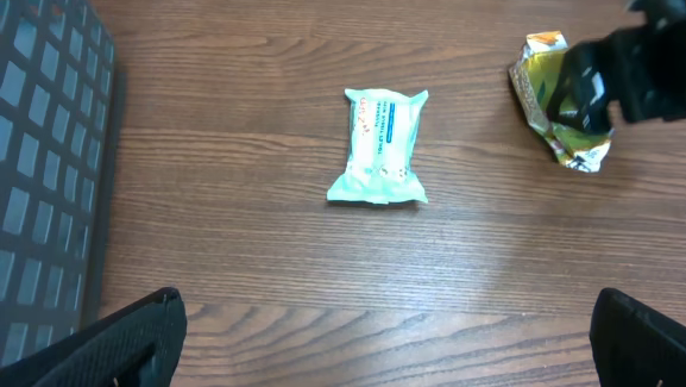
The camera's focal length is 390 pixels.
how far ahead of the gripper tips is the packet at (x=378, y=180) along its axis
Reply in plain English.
Approximately 232 millimetres.
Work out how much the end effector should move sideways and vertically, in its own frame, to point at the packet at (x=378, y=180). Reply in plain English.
Move 3 millimetres left and 83 millimetres down.
